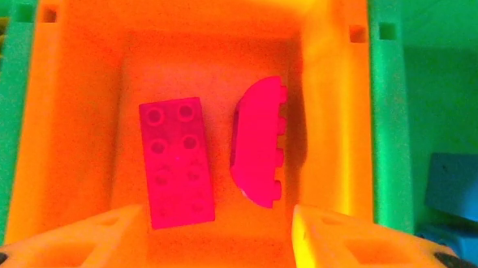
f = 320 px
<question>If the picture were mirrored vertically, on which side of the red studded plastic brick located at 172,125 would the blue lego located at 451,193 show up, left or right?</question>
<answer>right</answer>
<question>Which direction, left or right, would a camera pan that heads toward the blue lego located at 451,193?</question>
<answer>right</answer>
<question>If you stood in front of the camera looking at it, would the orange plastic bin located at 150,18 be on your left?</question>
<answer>no</answer>
